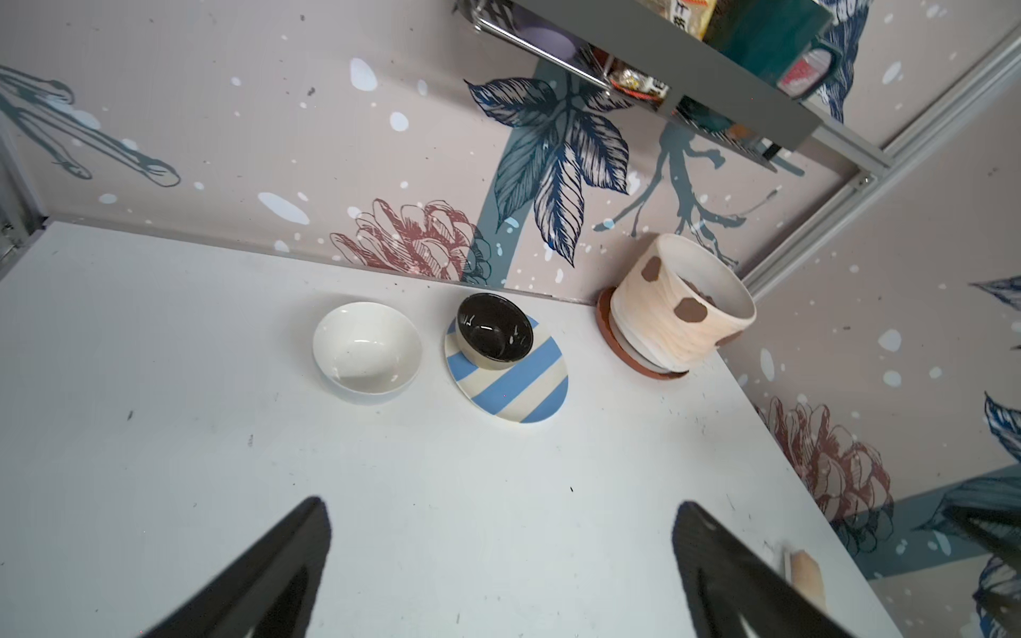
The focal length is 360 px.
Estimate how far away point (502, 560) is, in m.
0.38
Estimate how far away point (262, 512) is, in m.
0.32
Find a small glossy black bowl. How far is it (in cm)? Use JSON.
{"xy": [494, 326], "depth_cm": 53.5}
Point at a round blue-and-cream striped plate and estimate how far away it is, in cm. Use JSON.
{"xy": [522, 393], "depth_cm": 52.1}
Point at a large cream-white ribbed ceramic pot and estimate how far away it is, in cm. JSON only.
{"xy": [668, 320], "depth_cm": 59.5}
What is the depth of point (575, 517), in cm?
43.8
